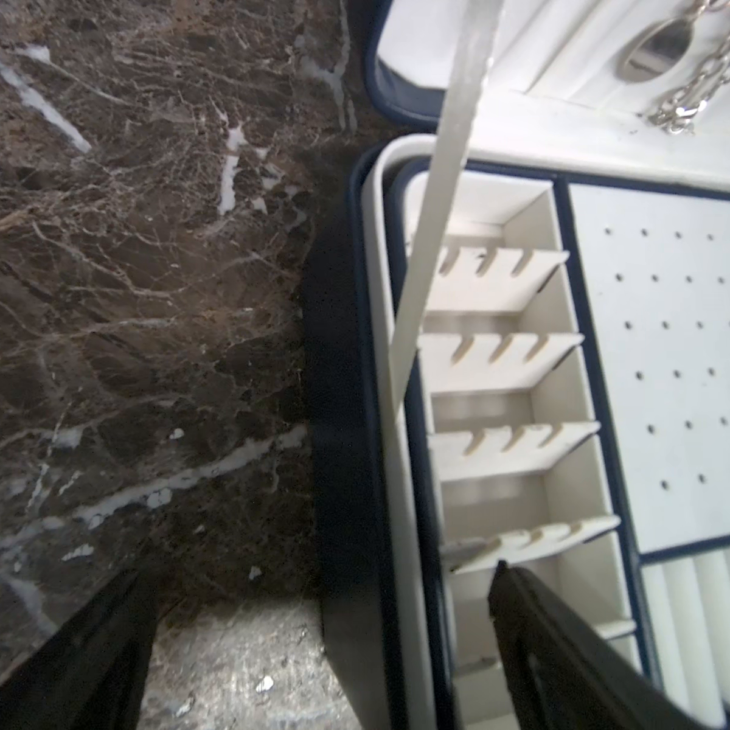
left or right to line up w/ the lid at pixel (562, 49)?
Right.
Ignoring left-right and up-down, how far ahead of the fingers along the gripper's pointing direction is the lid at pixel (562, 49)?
8.2 centimetres.
